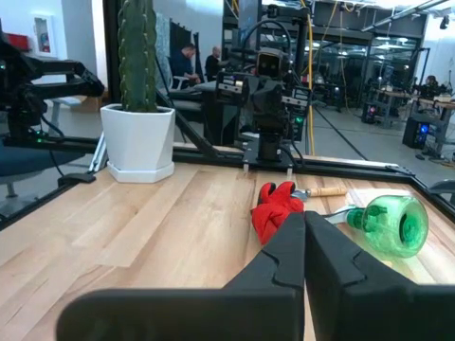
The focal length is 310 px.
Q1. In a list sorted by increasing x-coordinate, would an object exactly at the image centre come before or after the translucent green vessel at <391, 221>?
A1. before

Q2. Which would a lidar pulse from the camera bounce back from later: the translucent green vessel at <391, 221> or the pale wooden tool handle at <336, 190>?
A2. the pale wooden tool handle

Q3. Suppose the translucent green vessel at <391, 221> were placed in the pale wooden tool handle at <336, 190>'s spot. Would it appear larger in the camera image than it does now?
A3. no

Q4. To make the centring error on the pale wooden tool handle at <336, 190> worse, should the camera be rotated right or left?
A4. left

